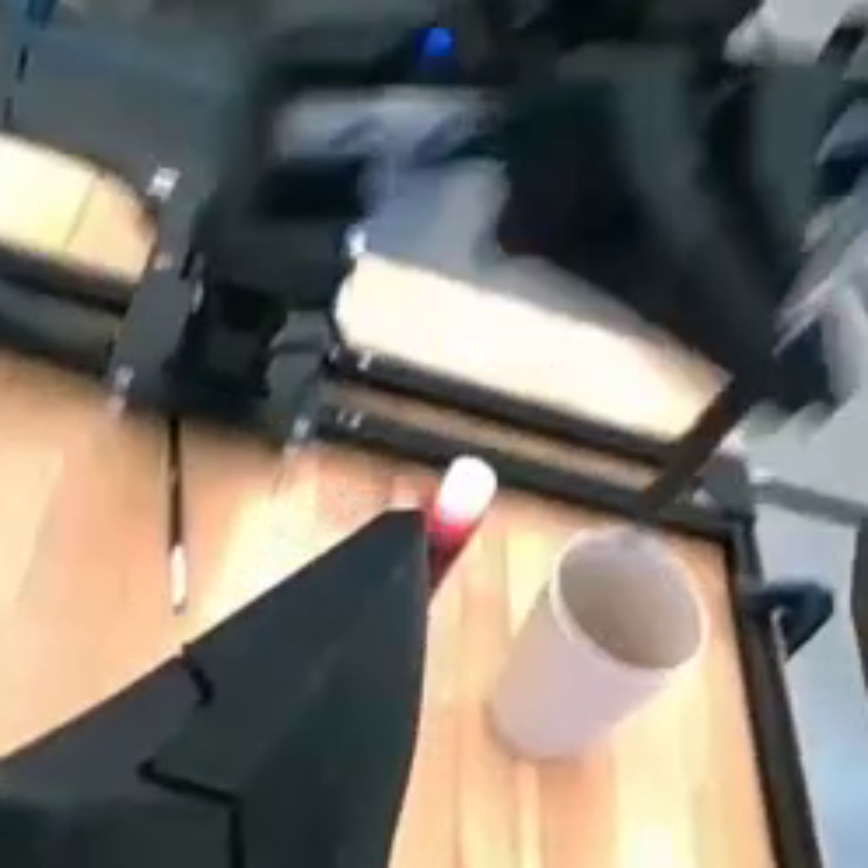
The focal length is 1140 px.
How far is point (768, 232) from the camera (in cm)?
23.0
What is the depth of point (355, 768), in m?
0.079
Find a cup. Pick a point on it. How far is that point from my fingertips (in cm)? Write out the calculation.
Where the fingertips would meet: pixel (657, 565), depth ≈ 10.9 cm
Cup: pixel (558, 694), depth ≈ 57.3 cm
Forward = object depth - fingertip depth = 57.3 - 10.9 = 46.4 cm
Right of the fingertips ≈ -0.5 cm
Down from the fingertips ≈ 14.5 cm
Total distance = √(forward² + right² + down²) = √(46.4² + (-0.5)² + 14.5²) = 48.6 cm
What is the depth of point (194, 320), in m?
0.672
